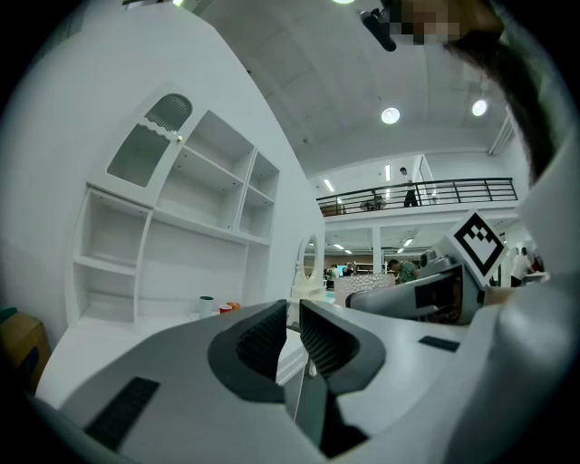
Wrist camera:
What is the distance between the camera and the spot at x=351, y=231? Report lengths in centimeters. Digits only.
433.9
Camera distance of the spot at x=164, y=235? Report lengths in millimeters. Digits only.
593
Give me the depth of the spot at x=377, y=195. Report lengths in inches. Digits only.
163.4
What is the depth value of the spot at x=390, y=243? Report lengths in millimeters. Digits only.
4939
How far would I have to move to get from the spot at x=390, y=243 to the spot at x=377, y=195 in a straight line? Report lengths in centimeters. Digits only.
222.1
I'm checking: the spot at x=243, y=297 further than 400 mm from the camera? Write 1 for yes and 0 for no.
1
